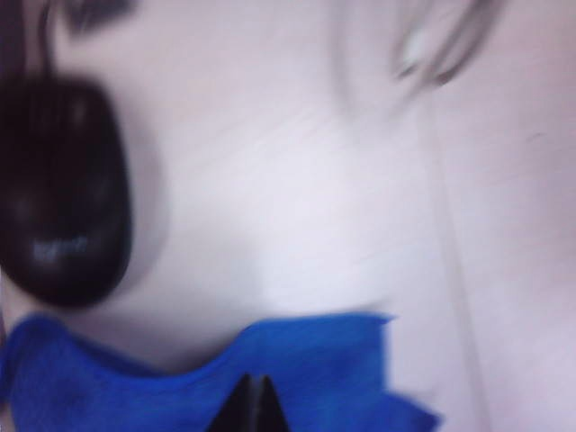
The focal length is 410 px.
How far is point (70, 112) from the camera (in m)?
0.182
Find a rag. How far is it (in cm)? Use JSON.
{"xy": [315, 369], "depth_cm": 23.7}
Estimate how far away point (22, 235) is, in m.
0.169
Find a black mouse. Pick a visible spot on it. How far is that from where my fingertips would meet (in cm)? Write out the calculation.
Where the fingertips would meet: at (255, 380), depth ~ 9.5 cm
Black mouse: at (63, 199), depth ~ 17.5 cm
Ahead = object depth - fingertip depth = 17.5 - 9.5 = 8.0 cm
Right of the fingertips ~ -9.0 cm
Down from the fingertips ~ -4.5 cm
Distance = sqrt(ahead**2 + right**2 + down**2) = sqrt(8.0**2 + (-9.0)**2 + (-4.5)**2) = 12.9 cm
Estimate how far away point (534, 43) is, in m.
0.316
